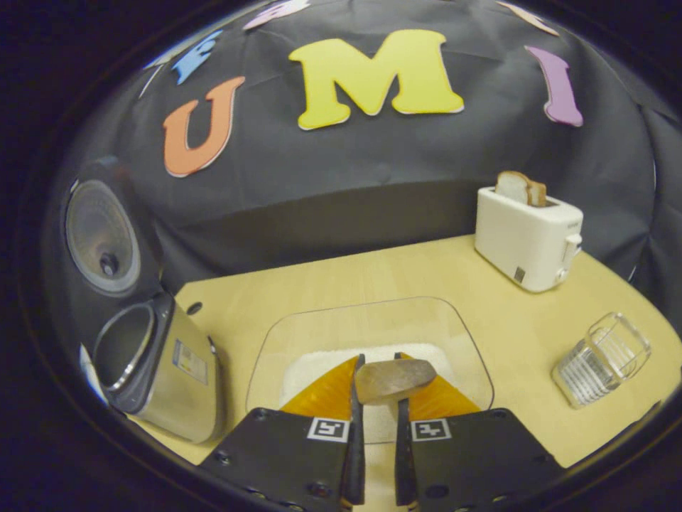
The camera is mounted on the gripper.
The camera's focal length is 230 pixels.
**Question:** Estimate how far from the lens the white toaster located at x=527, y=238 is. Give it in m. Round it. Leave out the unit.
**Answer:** 0.29

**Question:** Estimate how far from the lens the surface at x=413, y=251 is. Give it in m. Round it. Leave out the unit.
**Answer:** 0.53

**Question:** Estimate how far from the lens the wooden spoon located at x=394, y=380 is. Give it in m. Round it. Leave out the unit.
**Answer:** 0.09

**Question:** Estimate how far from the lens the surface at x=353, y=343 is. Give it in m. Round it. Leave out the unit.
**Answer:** 0.32

